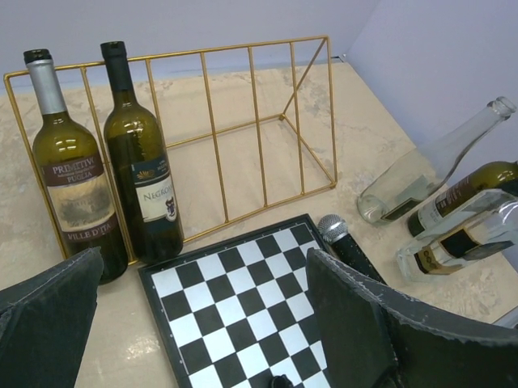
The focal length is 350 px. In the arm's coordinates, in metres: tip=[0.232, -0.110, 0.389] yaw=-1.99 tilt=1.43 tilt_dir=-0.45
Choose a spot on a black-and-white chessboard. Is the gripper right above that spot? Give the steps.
Black-and-white chessboard: at (227, 293)
Going straight down, the gripper lands at: (144, 369)
Gap right in the image ≈ 0.109 m
Gap up in the image ≈ 0.105 m
Image right, in the arm's axes = (cos(yaw), sin(yaw)) = (cos(-1.99), sin(-1.99)) = (-0.407, -0.913)
Image up, in the arm's axes = (-sin(yaw), cos(yaw)) = (0.913, -0.407)
Move = gap right × image right + gap up × image up = 0.109 × (-0.407, -0.913) + 0.105 × (0.913, -0.407) = (0.052, -0.142) m
New position = tip + move = (0.232, -0.110) + (0.052, -0.142) = (0.284, -0.252) m
Distance to move = √(0.052² + (-0.142)²) = 0.151 m
Lined up (within 0.02 m)? 0.151 ≥ 0.02, so no
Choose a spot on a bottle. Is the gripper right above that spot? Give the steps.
Bottle: at (134, 139)
Going straight down, the gripper lands at: (144, 369)
Gap right in the image ≈ -0.052 m
Gap up in the image ≈ 0.235 m
Image right, in the arm's axes = (cos(yaw), sin(yaw)) = (cos(-1.99), sin(-1.99)) = (-0.407, -0.913)
Image up, in the arm's axes = (-sin(yaw), cos(yaw)) = (0.913, -0.407)
Move = gap right × image right + gap up × image up = -0.052 × (-0.407, -0.913) + 0.235 × (0.913, -0.407) = (0.236, -0.048) m
New position = tip + move = (0.232, -0.110) + (0.236, -0.048) = (0.468, -0.158) m
Distance to move = √(0.236² + (-0.048)²) = 0.241 m
Lined up (within 0.02 m)? 0.241 ≥ 0.02, so no
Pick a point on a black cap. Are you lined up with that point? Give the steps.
Black cap: at (39, 54)
Going straight down, the gripper lands at: (144, 369)
Gap right in the image ≈ -0.162 m
Gap up in the image ≈ 0.273 m
Image right, in the arm's axes = (cos(yaw), sin(yaw)) = (cos(-1.99), sin(-1.99)) = (-0.407, -0.913)
Image up, in the arm's axes = (-sin(yaw), cos(yaw)) = (0.913, -0.407)
Move = gap right × image right + gap up × image up = -0.162 × (-0.407, -0.913) + 0.273 × (0.913, -0.407) = (0.315, 0.037) m
New position = tip + move = (0.232, -0.110) + (0.315, 0.037) = (0.547, -0.073) m
Distance to move = √(0.315² + 0.037²) = 0.317 m
Lined up (within 0.02 m)? 0.317 ≥ 0.02, so no
